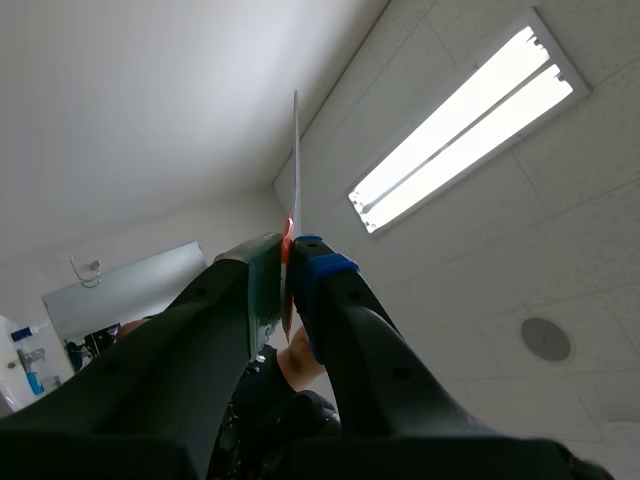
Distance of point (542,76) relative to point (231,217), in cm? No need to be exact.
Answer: Somewhere around 192 centimetres.
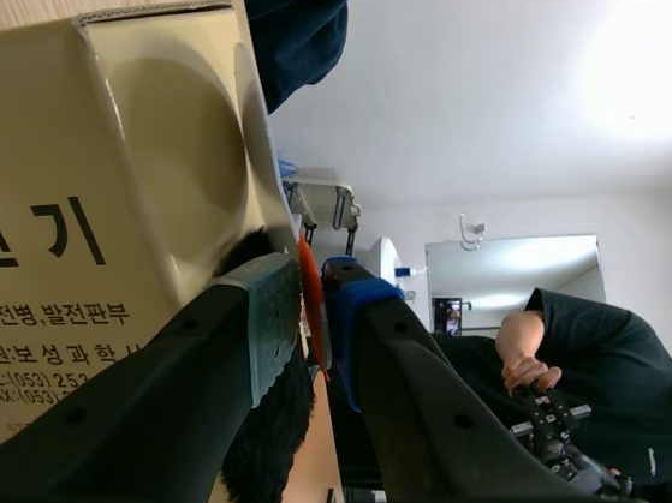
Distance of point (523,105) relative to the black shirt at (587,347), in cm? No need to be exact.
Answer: Somewhere around 105 centimetres.
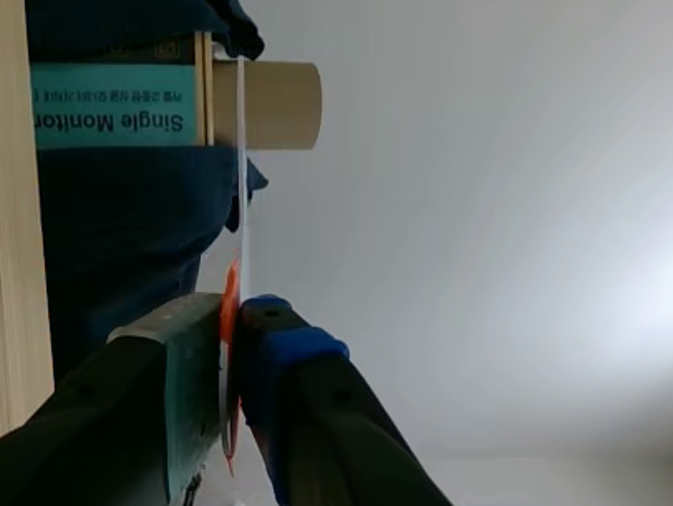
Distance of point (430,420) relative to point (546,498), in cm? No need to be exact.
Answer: Somewhere around 61 centimetres.
